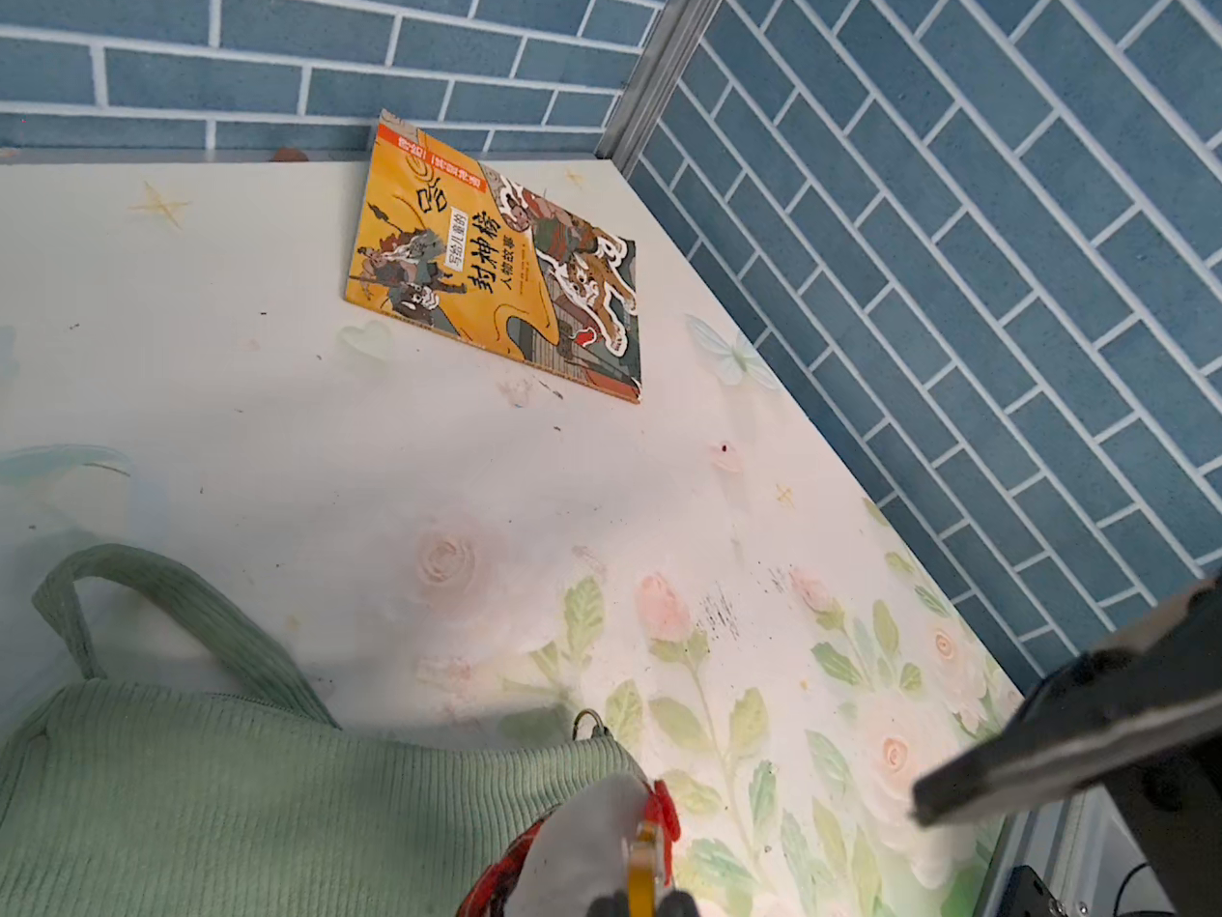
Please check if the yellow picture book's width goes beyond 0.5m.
Nope
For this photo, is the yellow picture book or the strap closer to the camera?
The strap
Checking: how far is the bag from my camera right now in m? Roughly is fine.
About 0.26m
